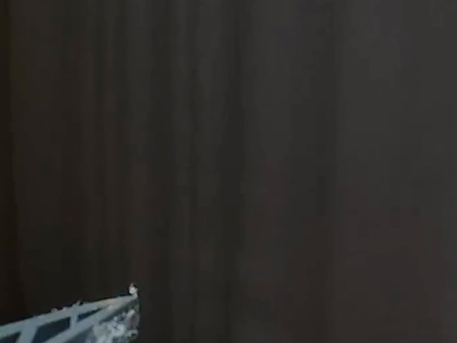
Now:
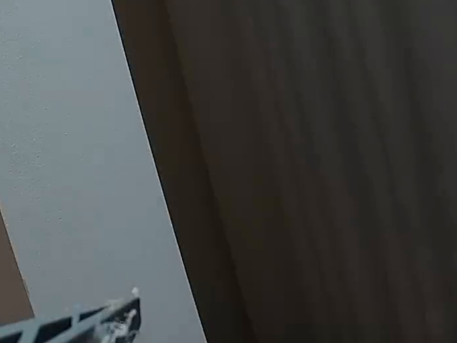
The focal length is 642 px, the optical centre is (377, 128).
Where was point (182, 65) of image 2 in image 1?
out of view
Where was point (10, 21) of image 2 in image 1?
out of view
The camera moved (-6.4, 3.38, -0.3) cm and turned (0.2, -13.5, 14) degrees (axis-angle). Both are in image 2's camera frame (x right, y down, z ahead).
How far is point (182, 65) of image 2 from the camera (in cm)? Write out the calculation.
Same point in image 1: out of view, so can't triangulate
Depth: about 183.3 cm
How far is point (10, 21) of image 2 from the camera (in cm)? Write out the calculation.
Same point in image 1: out of view, so can't triangulate
Depth: about 69.6 cm
